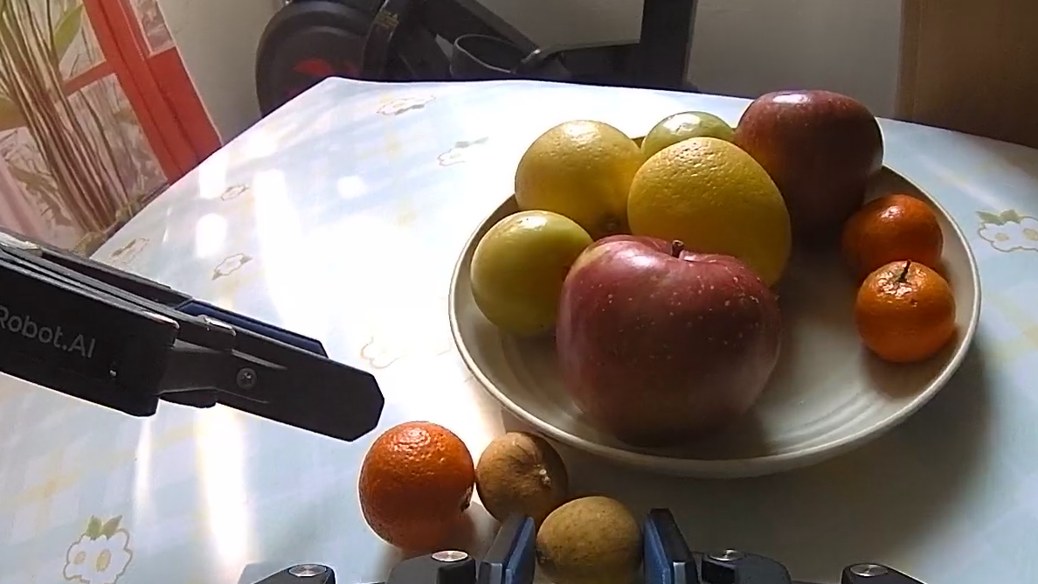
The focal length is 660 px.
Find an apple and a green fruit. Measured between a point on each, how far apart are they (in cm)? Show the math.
Apple: pixel (664, 333), depth ≈ 17.1 cm
Green fruit: pixel (523, 258), depth ≈ 22.1 cm
Difference across the image ≈ 5.2 cm
Depth difference = 22.1 - 17.1 = 5.0 cm
Straight-line distance = sqrt(difference across the image^2 + depth difference^2) = sqrt(5.2^2 + 5.0^2) = 7.2 cm
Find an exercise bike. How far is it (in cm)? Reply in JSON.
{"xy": [363, 10], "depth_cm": 83.2}
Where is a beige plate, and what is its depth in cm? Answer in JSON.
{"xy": [829, 396], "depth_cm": 21.1}
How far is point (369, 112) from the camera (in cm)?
47.5
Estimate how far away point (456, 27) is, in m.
0.82
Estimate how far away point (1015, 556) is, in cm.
16.4
